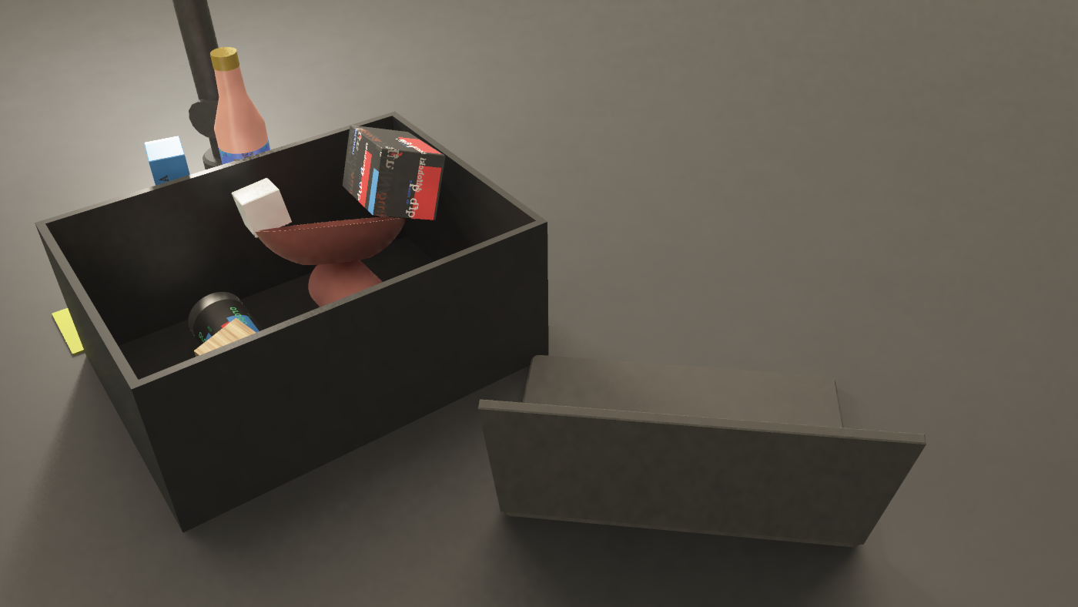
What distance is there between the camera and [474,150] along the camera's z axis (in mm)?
1404

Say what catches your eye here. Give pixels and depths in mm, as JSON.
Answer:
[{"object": "bowl", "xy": [332, 239], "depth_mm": 919}, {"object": "box", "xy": [393, 173], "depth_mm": 946}]

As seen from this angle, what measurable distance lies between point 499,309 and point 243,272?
0.336 meters

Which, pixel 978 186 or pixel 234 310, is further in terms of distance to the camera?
pixel 978 186

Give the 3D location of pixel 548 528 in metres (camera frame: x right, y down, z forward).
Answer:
(0.008, 0.198, 0.848)

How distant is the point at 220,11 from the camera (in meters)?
1.861

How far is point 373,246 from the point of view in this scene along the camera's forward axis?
0.952 metres

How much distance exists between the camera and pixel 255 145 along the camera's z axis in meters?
1.167

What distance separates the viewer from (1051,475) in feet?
2.922

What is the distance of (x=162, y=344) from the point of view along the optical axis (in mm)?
1054

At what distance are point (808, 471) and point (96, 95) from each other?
1334 millimetres

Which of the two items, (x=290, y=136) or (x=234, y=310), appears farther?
(x=290, y=136)

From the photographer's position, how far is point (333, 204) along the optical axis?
113.0cm

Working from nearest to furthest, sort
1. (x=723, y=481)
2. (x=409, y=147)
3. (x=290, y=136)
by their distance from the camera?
1. (x=723, y=481)
2. (x=409, y=147)
3. (x=290, y=136)

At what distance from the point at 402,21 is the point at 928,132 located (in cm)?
95.4

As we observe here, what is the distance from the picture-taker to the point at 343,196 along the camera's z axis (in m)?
1.132

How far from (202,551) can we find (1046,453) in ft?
2.553

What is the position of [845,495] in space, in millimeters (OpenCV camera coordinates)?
(237, 148, 745)
